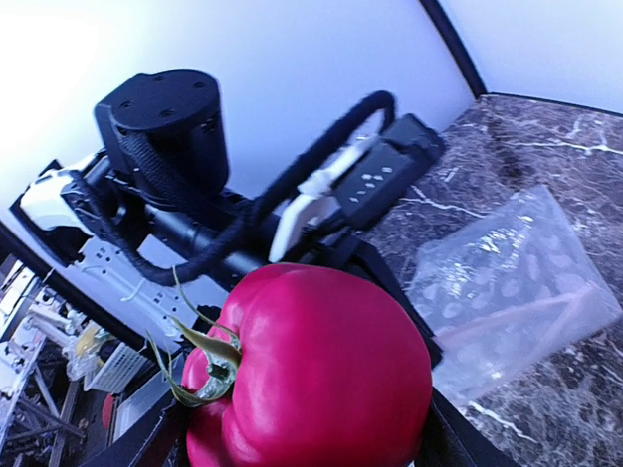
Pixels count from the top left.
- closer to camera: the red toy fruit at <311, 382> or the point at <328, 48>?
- That's the red toy fruit at <311, 382>.
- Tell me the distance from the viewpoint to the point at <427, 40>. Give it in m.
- About 0.646 meters from the camera.
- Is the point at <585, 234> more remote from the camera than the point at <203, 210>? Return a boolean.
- True
